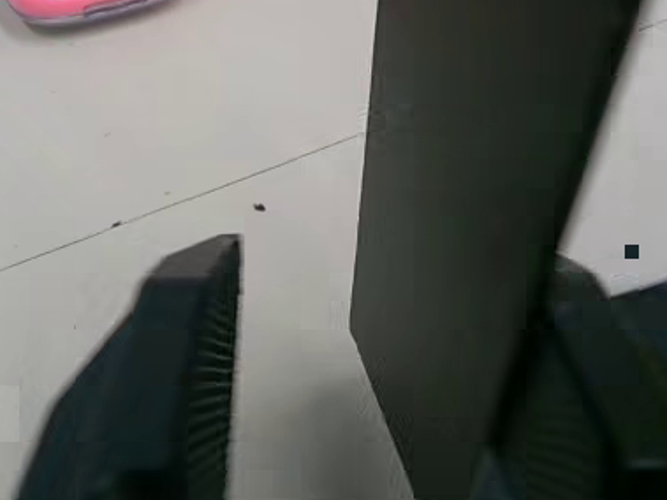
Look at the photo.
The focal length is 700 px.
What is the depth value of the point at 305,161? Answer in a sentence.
The estimated depth of the point at 305,161 from the camera is 0.214 meters.
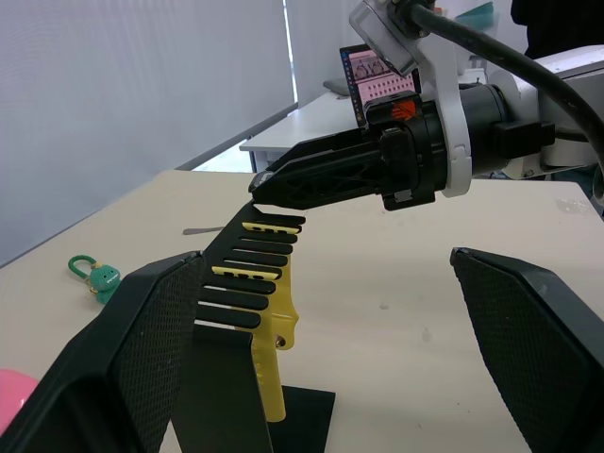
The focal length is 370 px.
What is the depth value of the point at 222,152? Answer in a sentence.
The estimated depth of the point at 222,152 from the camera is 1.105 meters.
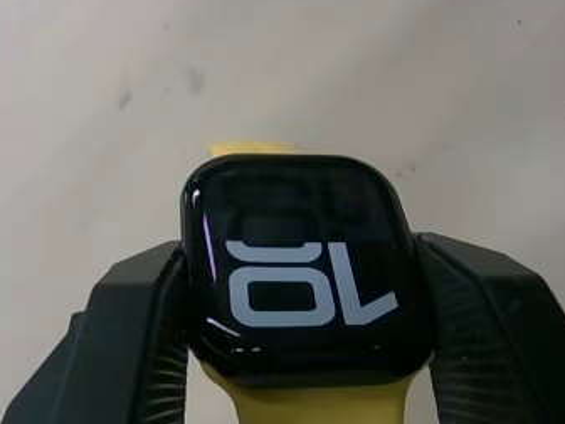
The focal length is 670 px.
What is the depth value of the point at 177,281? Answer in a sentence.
The estimated depth of the point at 177,281 from the camera is 0.087 meters.
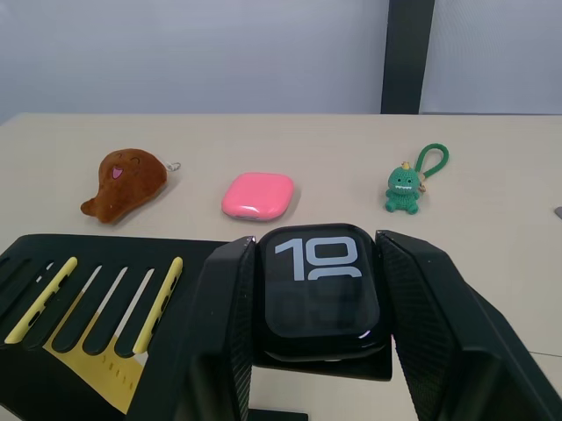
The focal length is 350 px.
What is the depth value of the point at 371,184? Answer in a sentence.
The estimated depth of the point at 371,184 from the camera is 0.417 meters.
